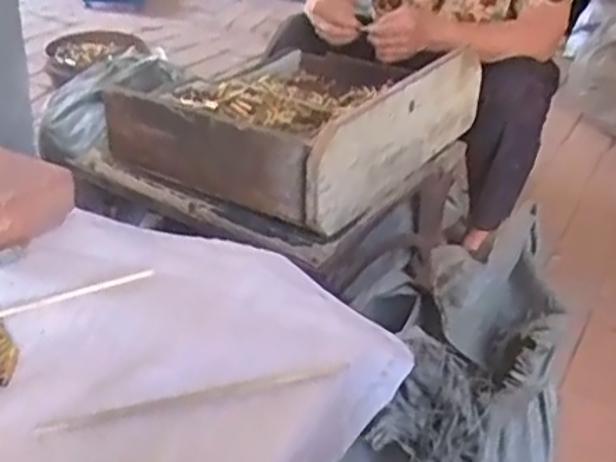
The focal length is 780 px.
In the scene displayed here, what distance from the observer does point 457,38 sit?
133.3 cm

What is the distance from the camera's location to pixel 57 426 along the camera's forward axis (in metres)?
0.506

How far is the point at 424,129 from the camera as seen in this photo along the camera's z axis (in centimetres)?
116.3

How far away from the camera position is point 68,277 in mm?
631

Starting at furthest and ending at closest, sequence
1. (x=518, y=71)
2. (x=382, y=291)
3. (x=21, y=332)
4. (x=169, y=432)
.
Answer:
(x=518, y=71) > (x=382, y=291) > (x=21, y=332) > (x=169, y=432)

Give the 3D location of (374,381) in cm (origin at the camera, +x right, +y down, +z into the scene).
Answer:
(4.8, 10.9, 56.9)

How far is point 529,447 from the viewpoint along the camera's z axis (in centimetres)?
90.2

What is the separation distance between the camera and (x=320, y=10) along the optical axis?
4.408ft

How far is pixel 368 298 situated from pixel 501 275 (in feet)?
0.502

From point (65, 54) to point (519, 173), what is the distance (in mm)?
1110

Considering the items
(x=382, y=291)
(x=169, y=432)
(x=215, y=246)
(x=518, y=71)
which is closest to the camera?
(x=169, y=432)

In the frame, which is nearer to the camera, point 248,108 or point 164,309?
point 164,309

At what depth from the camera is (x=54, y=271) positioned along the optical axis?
643mm

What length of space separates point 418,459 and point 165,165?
0.552 meters

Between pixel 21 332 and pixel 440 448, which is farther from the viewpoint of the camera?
pixel 440 448

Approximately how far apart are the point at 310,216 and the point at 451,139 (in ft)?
1.309

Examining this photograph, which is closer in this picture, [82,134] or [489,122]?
[489,122]

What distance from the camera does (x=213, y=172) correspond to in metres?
1.069

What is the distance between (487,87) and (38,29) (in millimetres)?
1949

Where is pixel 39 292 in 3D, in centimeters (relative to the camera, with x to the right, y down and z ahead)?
(-21.6, 4.9, 61.8)

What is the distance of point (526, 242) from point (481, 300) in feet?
0.313

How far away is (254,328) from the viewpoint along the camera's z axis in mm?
583

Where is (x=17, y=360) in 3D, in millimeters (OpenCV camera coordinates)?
(-213, 95, 562)
